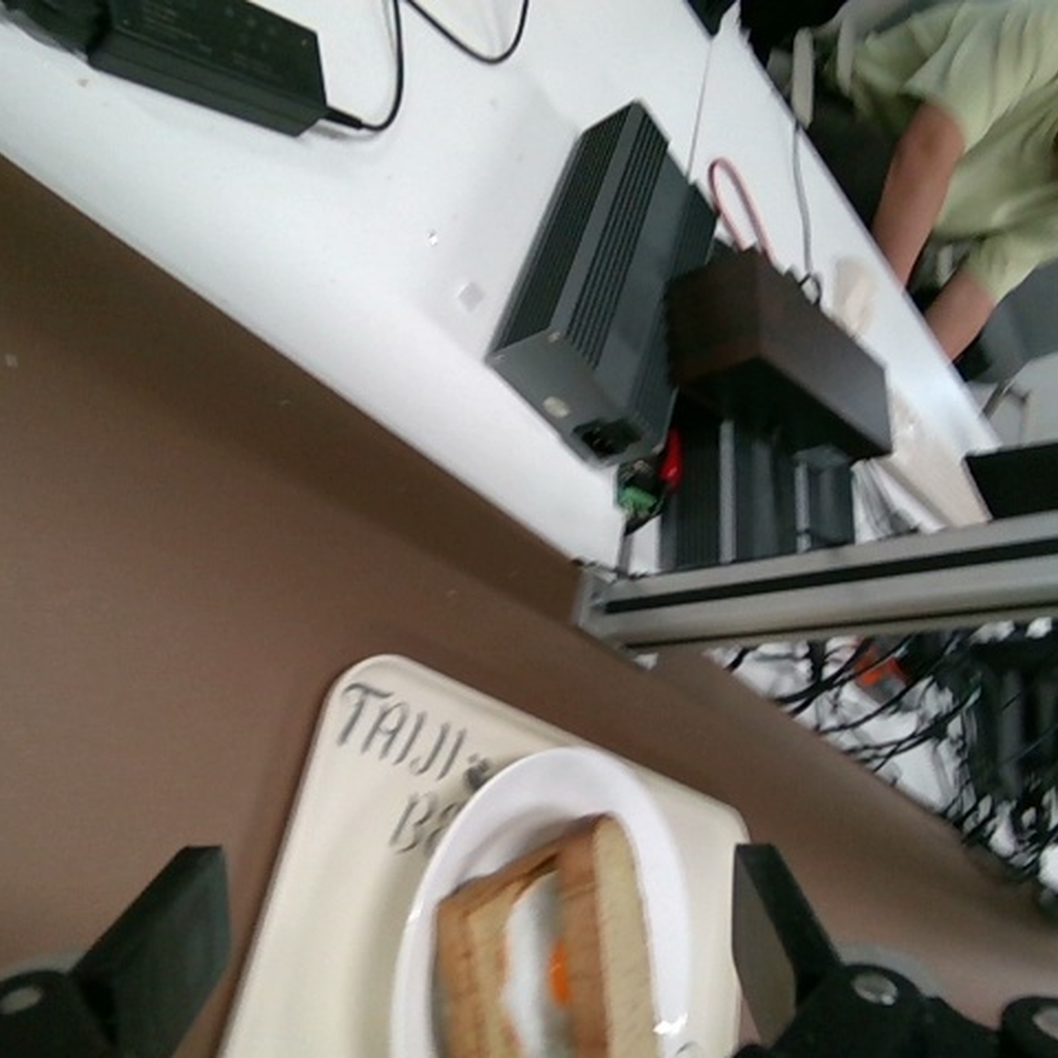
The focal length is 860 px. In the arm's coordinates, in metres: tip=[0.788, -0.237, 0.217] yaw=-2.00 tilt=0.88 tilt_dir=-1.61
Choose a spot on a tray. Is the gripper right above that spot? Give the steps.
Tray: at (353, 880)
Spot straight below the gripper: (60, 800)
Offset right in the image: about 0.129 m
Offset up in the image: about -0.044 m
Image right, in the arm's axes = (cos(yaw), sin(yaw)) = (cos(-2.00), sin(-2.00)) = (-0.416, -0.909)
Image up, in the arm's axes = (-sin(yaw), cos(yaw)) = (0.909, -0.416)
Move = offset right * image right + offset up * image up = 0.129 * (-0.416, -0.909) + (-0.044) * (0.909, -0.416) = (-0.094, -0.099) m
Target = tip + move = (0.788, -0.237) + (-0.094, -0.099) = (0.694, -0.336) m
Length of the move = sqrt((-0.094)^2 + (-0.099)^2) = 0.137 m
Lined up (within 0.02 m)? 0.137 >= 0.02, so no
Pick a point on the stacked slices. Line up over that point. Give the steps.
Stacked slices: at (587, 948)
Spot straight below the gripper: (60, 800)
Offset right in the image: about 0.212 m
Offset up in the image: about -0.080 m
Image right, in the arm's axes = (cos(yaw), sin(yaw)) = (cos(-2.00), sin(-2.00)) = (-0.416, -0.909)
Image up, in the arm's axes = (-sin(yaw), cos(yaw)) = (0.909, -0.416)
Move = offset right * image right + offset up * image up = 0.212 * (-0.416, -0.909) + (-0.080) * (0.909, -0.416) = (-0.161, -0.159) m
Target = tip + move = (0.788, -0.237) + (-0.161, -0.159) = (0.627, -0.396) m
Length of the move = sqrt((-0.161)^2 + (-0.159)^2) = 0.226 m
Lined up before the move (within 0.02 m)? 0.226 >= 0.02, so no
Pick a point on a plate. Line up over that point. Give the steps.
Plate: at (552, 796)
Spot straight below the gripper: (60, 800)
Offset right in the image: about 0.248 m
Offset up in the image: about -0.015 m
Image right, in the arm's axes = (cos(yaw), sin(yaw)) = (cos(-2.00), sin(-2.00)) = (-0.416, -0.909)
Image up, in the arm's axes = (-sin(yaw), cos(yaw)) = (0.909, -0.416)
Move = offset right * image right + offset up * image up = 0.248 * (-0.416, -0.909) + (-0.015) * (0.909, -0.416) = (-0.117, -0.219) m
Target = tip + move = (0.788, -0.237) + (-0.117, -0.219) = (0.671, -0.456) m
Length of the move = sqrt((-0.117)^2 + (-0.219)^2) = 0.248 m
Lined up before the move (within 0.02 m)? 0.248 >= 0.02, so no
